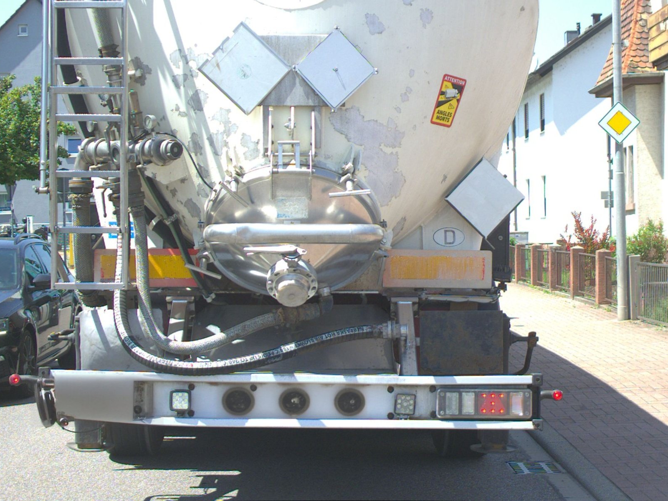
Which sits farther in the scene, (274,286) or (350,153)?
(274,286)

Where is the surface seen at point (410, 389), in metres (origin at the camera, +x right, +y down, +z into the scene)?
(0.35, 0.63, 6.51)

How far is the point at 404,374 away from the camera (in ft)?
22.6

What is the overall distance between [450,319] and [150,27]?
206cm

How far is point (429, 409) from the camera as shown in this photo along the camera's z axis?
656 centimetres

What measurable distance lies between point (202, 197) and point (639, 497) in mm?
3065

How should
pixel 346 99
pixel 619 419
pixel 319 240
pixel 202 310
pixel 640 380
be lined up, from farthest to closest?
pixel 640 380 → pixel 619 419 → pixel 202 310 → pixel 346 99 → pixel 319 240

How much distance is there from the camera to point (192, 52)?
6644mm

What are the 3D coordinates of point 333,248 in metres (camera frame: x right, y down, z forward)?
(0.00, -0.01, 6.25)

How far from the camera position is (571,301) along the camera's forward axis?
23.7 metres

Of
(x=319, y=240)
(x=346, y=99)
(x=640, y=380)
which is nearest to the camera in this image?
(x=319, y=240)

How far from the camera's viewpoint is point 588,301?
23592 millimetres

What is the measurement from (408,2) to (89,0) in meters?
1.53

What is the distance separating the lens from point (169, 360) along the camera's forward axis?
22.7ft

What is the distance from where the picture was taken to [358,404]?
664cm

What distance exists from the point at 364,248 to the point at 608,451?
3885 mm

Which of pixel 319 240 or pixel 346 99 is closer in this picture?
pixel 319 240

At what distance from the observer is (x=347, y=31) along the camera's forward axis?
645cm

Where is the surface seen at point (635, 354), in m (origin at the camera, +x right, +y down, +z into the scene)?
(3.10, 1.07, 14.70)

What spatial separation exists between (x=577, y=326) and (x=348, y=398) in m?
12.5

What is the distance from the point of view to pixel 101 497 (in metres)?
7.58

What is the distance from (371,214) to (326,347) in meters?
0.88
